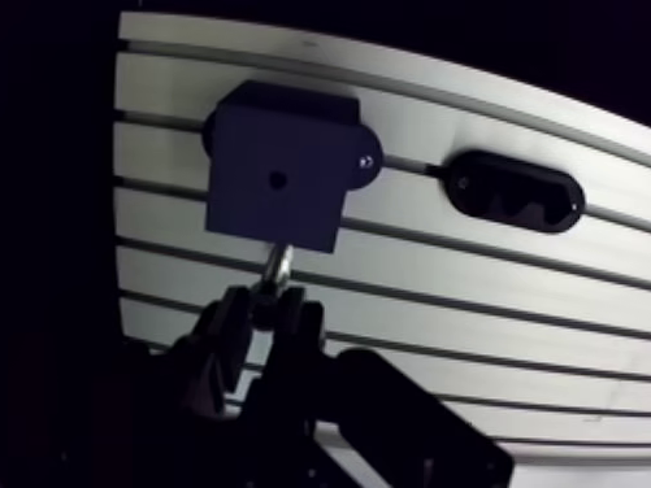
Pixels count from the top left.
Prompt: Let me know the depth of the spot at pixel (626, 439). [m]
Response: 0.446

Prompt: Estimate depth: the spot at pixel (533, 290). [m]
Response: 0.364

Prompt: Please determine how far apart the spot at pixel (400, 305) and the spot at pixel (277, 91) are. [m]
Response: 0.186

